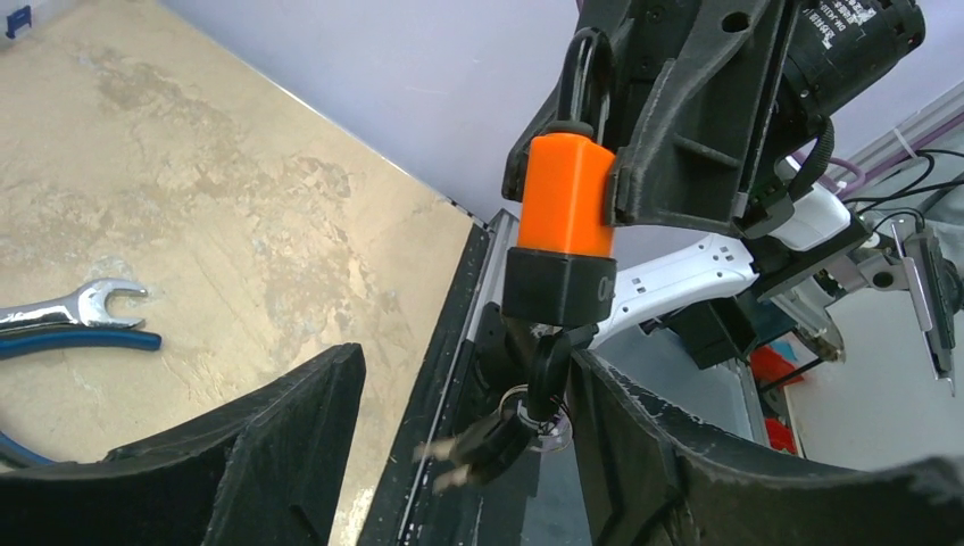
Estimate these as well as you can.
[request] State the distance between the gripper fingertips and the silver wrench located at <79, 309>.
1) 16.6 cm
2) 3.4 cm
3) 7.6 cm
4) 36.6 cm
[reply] 4) 36.6 cm
